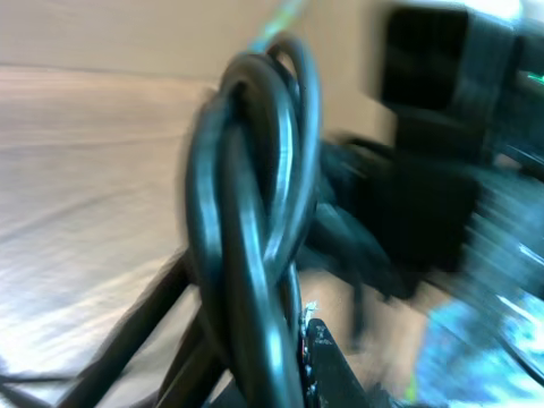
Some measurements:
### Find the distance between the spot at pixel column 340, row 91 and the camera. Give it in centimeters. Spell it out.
Ninety-one centimetres

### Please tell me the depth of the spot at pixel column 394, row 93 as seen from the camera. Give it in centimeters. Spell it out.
Fifteen centimetres

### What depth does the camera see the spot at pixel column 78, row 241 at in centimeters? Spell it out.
Forty-six centimetres

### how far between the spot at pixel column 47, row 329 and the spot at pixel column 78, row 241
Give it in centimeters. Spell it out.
Eleven centimetres

